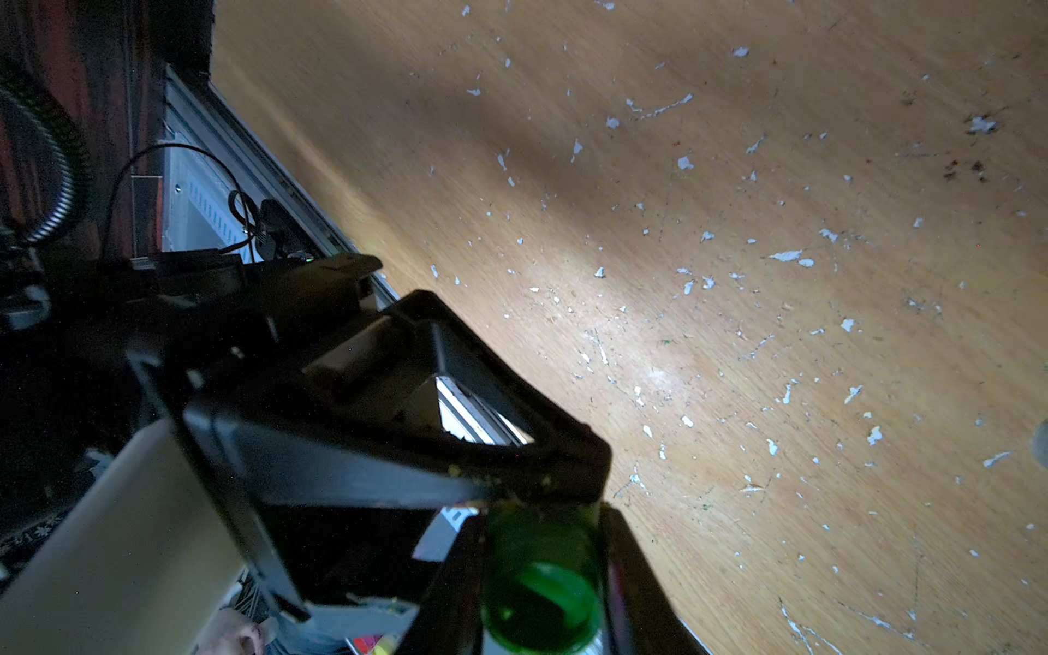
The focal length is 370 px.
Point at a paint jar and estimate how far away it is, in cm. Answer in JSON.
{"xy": [540, 610], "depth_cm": 7.3}
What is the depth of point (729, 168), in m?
0.199
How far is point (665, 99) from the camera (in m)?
0.204
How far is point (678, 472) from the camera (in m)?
0.260
